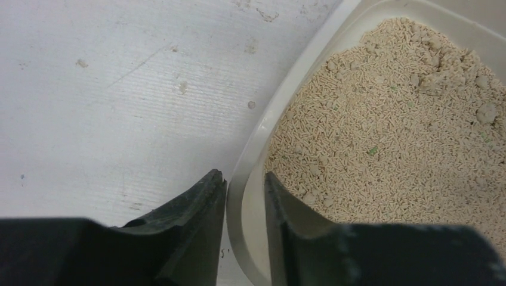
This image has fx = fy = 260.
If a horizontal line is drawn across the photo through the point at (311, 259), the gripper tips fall above it.
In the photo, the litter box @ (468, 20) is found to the right of the gripper.
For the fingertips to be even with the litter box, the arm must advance 0.14 m.
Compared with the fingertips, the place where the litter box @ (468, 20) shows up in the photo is higher.
